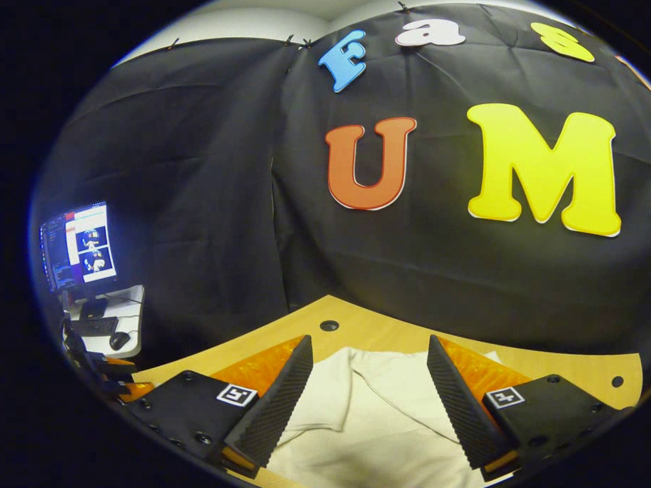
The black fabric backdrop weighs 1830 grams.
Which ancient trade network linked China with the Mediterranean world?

The Silk Road linked China with the Mediterranean world.

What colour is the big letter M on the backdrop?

Yellow

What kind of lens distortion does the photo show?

Wide-angle fisheye distortion

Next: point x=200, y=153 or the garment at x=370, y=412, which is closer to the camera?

The garment at x=370, y=412.

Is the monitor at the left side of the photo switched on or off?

Switched on

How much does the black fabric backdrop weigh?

1830 grams

